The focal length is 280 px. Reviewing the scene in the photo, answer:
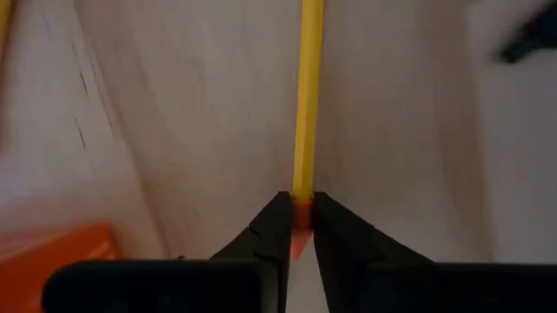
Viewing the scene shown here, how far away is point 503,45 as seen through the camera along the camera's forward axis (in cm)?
9.6

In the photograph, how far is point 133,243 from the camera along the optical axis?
5.20 inches

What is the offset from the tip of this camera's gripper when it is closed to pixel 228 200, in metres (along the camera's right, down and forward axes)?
(-0.032, -0.001, 0.012)

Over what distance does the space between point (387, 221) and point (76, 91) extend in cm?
14.3

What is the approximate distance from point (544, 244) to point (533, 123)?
0.047 meters

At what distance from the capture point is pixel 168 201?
4.93 inches

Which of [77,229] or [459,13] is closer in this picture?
[459,13]

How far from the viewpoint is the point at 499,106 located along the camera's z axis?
10.0 centimetres

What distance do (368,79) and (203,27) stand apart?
0.067m

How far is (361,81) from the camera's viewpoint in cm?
10.5

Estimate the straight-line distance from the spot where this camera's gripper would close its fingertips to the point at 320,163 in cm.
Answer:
1.8

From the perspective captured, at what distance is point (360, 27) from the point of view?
0.101 meters

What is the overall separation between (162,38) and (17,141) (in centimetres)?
8.7

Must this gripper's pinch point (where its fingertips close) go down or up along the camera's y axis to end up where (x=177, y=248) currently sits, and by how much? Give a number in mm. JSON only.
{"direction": "down", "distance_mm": 22}

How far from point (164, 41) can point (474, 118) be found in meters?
0.122

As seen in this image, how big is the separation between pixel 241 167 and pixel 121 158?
0.055 meters

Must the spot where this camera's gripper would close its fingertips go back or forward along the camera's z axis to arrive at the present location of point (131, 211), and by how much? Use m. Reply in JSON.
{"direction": "forward", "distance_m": 0.019}

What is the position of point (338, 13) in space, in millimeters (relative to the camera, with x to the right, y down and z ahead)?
(21, -53, 102)

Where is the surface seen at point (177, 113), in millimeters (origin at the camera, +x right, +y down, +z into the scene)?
(-43, -19, 117)

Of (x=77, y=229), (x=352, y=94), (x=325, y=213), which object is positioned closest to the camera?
(x=325, y=213)

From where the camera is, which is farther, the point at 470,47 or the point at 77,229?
the point at 77,229

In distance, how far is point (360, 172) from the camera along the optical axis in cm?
11.1

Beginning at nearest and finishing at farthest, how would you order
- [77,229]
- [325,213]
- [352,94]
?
[325,213], [352,94], [77,229]

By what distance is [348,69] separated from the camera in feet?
0.343

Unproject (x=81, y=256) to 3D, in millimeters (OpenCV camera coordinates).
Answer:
(-82, 40, 115)

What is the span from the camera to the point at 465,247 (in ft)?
0.365

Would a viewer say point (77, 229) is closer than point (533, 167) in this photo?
No
